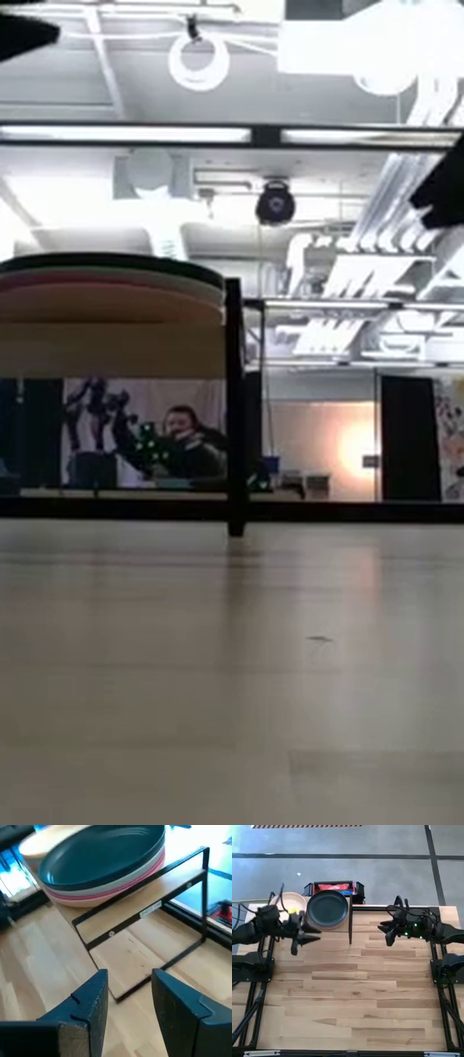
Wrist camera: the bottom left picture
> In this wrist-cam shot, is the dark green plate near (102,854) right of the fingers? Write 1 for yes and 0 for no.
0
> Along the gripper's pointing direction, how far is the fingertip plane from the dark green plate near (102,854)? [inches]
Approx. 10.9 in.
